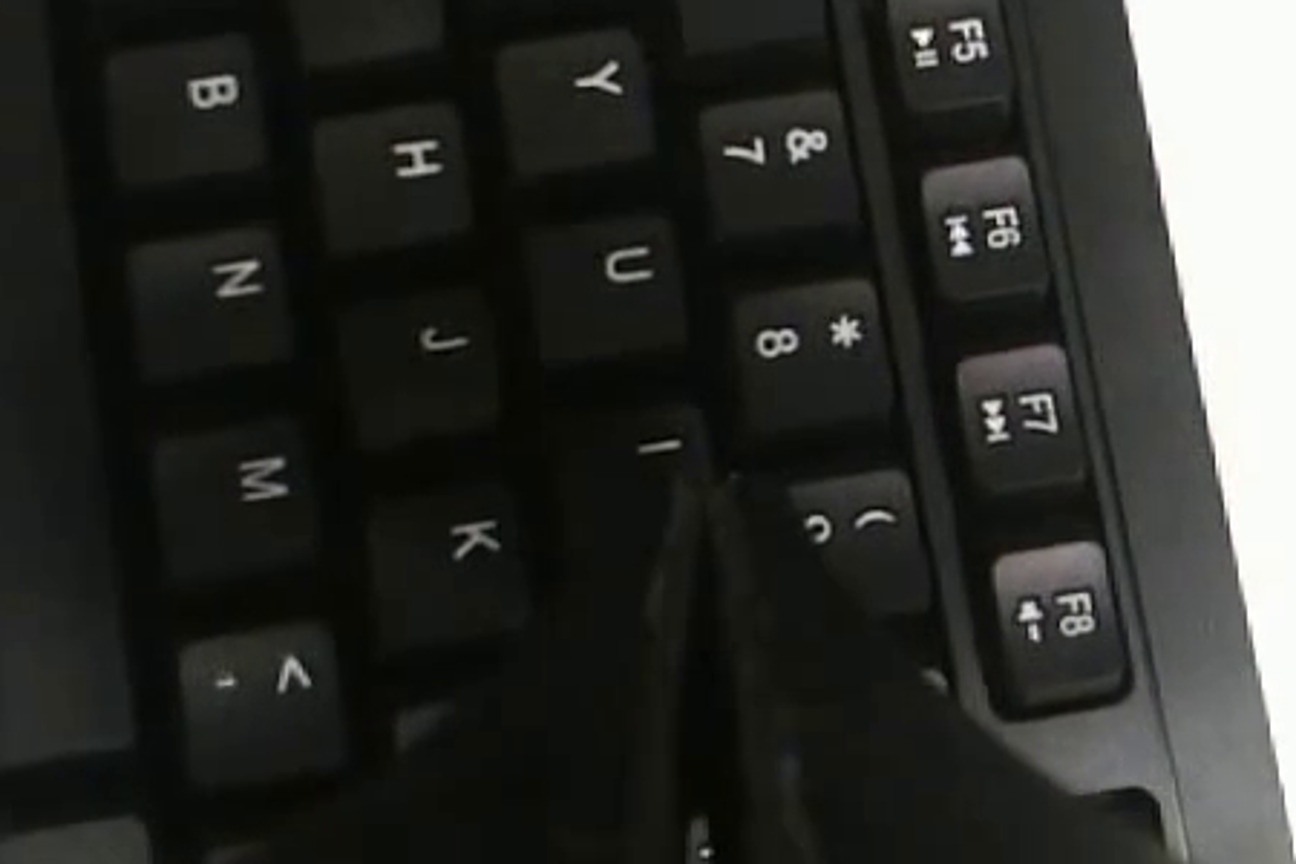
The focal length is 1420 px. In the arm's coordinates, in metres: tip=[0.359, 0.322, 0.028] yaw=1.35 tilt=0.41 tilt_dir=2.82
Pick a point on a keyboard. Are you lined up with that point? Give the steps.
Keyboard: pixel (508, 64)
Going straight down, the gripper lands at: (687, 612)
Offset right in the image ≈ -0.019 m
Offset up in the image ≈ 0.054 m
Image right, in the arm's axes = (cos(yaw), sin(yaw)) = (cos(1.35), sin(1.35)) = (0.219, 0.976)
Image up, in the arm's axes = (-sin(yaw), cos(yaw)) = (-0.976, 0.219)
Move = offset right × image right + offset up × image up = -0.019 × (0.219, 0.976) + 0.054 × (-0.976, 0.219) = (-0.057, -0.007) m
New position = tip + move = (0.359, 0.322) + (-0.057, -0.007) = (0.302, 0.315) m
Length of the move = √((-0.057)² + (-0.007)²) = 0.057 m
Lined up (within 0.02 m)? 0.057 ≥ 0.02, so no
